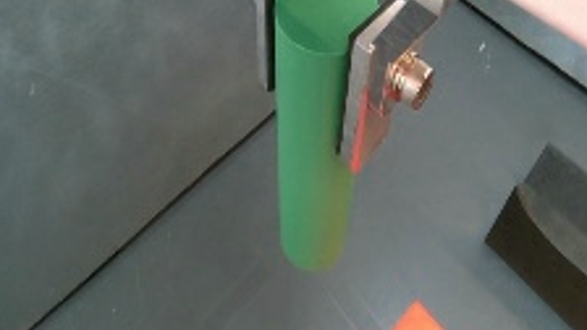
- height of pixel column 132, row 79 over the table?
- 8.2 centimeters
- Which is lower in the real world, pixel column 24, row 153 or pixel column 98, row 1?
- pixel column 24, row 153
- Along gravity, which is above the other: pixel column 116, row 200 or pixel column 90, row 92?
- pixel column 90, row 92
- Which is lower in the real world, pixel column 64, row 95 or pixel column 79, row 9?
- pixel column 64, row 95
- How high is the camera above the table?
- 37.6 centimeters
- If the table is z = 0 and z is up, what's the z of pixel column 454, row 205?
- 0.0 centimeters
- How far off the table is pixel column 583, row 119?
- 0.0 centimeters
